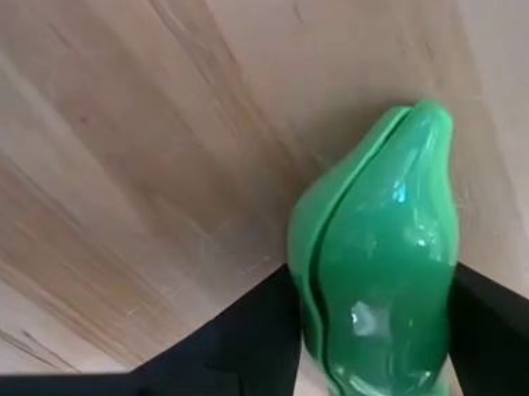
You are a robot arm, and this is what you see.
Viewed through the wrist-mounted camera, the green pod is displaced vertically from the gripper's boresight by 1.8 cm up.
